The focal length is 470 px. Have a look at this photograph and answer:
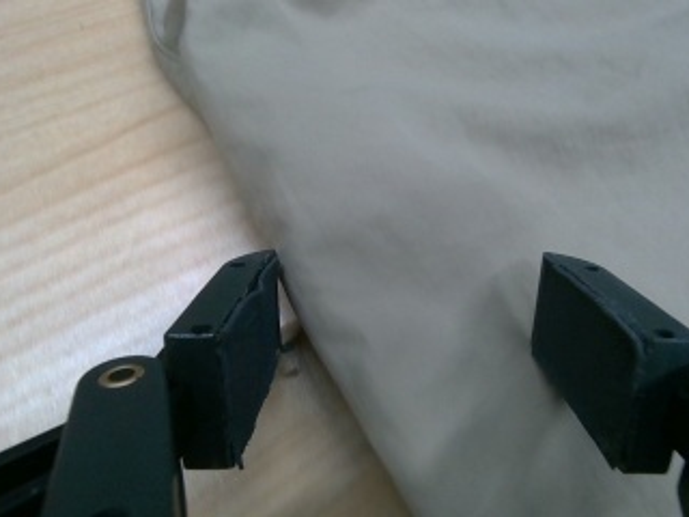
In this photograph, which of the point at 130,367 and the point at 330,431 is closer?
the point at 130,367

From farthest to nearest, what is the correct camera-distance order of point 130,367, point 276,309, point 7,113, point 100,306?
point 7,113
point 100,306
point 276,309
point 130,367

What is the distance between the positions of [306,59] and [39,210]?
85 millimetres

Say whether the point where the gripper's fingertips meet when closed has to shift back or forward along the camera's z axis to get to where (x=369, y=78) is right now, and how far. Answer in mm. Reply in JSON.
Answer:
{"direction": "forward", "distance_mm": 27}

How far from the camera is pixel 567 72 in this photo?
0.497 feet

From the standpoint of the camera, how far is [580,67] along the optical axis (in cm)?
15.4

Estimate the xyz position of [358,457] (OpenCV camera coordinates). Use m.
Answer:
(0.003, 0.042, 0.097)

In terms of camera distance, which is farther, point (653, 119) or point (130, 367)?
point (653, 119)

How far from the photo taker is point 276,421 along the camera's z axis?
0.350 ft

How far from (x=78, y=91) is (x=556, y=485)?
0.164 metres

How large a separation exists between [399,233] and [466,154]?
3.6 cm

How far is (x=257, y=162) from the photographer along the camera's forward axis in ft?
0.377

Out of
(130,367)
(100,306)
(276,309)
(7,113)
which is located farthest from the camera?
(7,113)

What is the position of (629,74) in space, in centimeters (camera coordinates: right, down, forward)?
(9.7, -6.3, 15.4)

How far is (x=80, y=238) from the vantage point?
0.122 metres

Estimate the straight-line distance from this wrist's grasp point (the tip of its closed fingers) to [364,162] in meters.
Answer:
0.033

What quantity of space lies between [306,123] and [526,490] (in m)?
0.098

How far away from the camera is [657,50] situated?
0.161 metres

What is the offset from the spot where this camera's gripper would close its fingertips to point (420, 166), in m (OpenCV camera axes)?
(0.006, -0.031, 0.005)

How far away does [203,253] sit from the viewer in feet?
0.401

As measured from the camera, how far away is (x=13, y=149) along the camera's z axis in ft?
0.439

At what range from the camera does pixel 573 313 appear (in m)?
0.082

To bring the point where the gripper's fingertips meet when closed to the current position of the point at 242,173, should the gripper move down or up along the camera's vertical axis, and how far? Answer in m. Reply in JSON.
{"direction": "up", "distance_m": 0.028}

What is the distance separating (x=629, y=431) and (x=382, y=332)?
0.046 m

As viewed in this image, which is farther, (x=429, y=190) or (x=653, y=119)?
(x=653, y=119)

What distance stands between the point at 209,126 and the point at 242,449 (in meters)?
0.090

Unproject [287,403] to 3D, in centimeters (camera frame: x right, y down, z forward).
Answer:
(-1.3, 3.4, 10.8)
